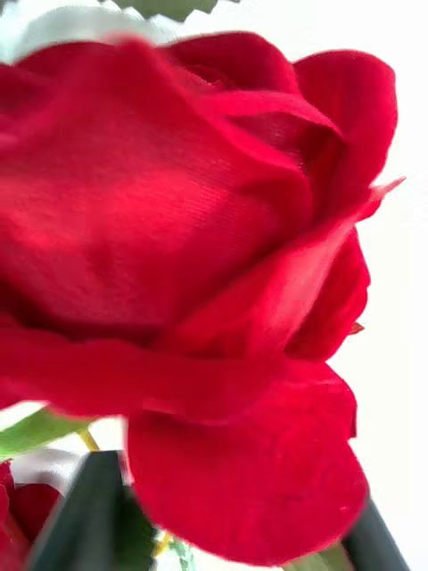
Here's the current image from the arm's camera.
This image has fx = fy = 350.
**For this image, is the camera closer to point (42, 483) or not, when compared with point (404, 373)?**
no

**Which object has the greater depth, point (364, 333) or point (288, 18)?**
point (364, 333)

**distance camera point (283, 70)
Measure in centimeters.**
approximately 8.6 centimetres

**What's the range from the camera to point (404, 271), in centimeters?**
approximately 9.5 centimetres

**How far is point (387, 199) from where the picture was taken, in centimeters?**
approximately 9.0 centimetres

